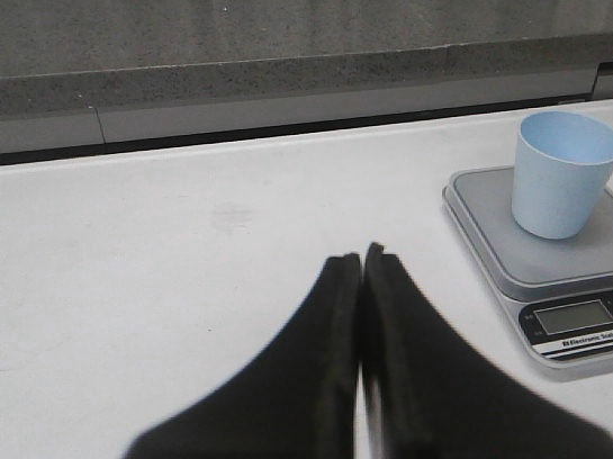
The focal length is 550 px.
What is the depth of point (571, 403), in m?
0.366
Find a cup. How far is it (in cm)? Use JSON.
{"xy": [576, 172], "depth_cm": 39.0}
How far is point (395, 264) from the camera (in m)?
0.113
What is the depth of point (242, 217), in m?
0.512
